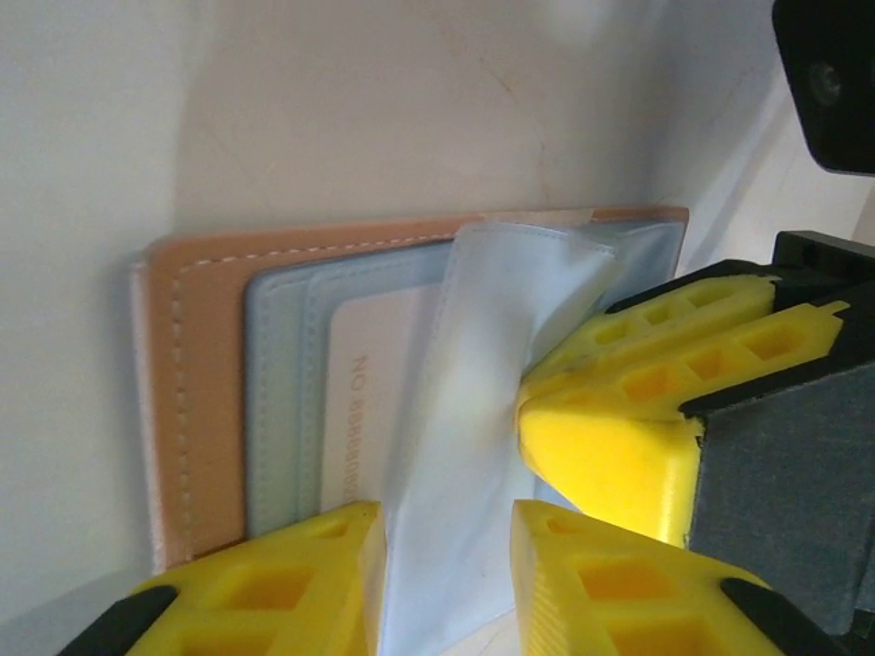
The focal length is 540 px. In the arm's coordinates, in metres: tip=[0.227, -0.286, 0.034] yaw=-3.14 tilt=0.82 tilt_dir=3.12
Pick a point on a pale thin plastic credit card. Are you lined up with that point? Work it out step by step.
Pale thin plastic credit card: pixel (358, 412)
Where the gripper would land, going straight down: (392, 489)
Error right in the image ≈ -0.005 m
Error up in the image ≈ 0.020 m
Image right, in the arm's axes = (cos(yaw), sin(yaw)) = (cos(-3.14), sin(-3.14)) = (-1.000, -0.002)
Image up, in the arm's axes = (-sin(yaw), cos(yaw)) = (0.002, -1.000)
Move = error right × image right + error up × image up = -0.005 × (-1.000, -0.002) + 0.020 × (0.002, -1.000) = (0.005, -0.020) m
Target = tip + move = (0.227, -0.286) + (0.005, -0.020) = (0.232, -0.306) m
Length of the move = √(0.005² + (-0.020)²) = 0.021 m
Lined up (within 0.02 m)? 0.021 ≥ 0.02, so no
